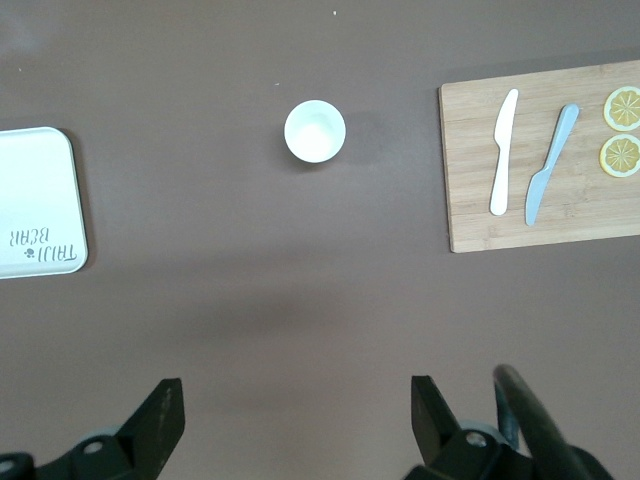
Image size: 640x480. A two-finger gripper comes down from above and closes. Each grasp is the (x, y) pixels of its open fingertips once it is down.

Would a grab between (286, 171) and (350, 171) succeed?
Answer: No

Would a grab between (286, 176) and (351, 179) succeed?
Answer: No

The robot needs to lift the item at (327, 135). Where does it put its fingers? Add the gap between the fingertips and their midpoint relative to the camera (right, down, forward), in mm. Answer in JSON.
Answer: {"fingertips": [[282, 126], [350, 128]], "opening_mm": 89, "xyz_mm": [-8, -151, 511]}

